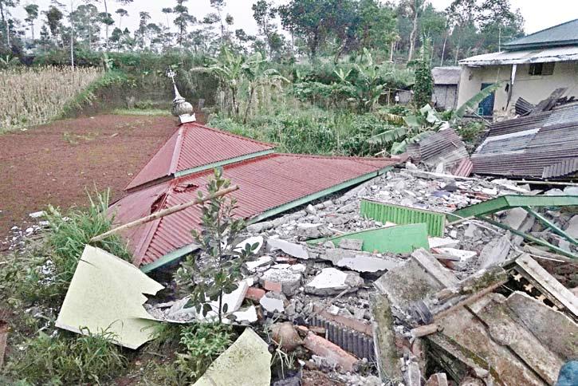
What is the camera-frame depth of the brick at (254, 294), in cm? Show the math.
Opposite edges: (247, 289), (264, 295)
True span parallel to the image plane ~ 18.3 cm
Span in the image = sqrt((264 - 247)**2 + (295 - 289)**2) = 18 px
Focal length ~ 370 px
Distance from the camera = focal length * true span / span in the image = 370 * 18.3 / 18 = 376.2 cm
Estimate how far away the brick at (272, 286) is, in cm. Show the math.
Opposite edges: (262, 284), (281, 287)
True span parallel to the image plane ~ 19.8 cm
Span in the image = sqrt((281 - 262)**2 + (287 - 284)**2) = 19 px
Distance from the camera = focal length * true span / span in the image = 370 * 19.8 / 19 = 385.6 cm
